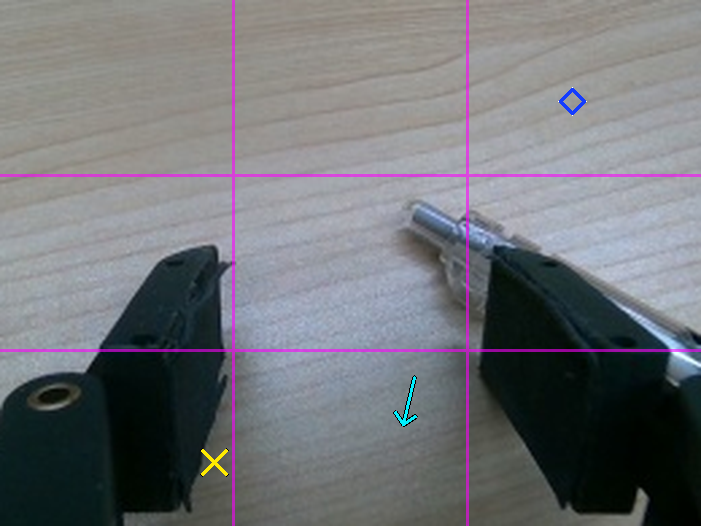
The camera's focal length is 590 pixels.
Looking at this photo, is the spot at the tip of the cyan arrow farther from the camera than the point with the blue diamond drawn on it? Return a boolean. false
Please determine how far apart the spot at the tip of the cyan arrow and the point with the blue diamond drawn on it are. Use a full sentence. The direct distance between the spot at the tip of the cyan arrow and the point with the blue diamond drawn on it works out to 9.3 centimetres.
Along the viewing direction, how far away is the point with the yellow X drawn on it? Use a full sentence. In camera coordinates, the point with the yellow X drawn on it has a depth of 9.9 centimetres.
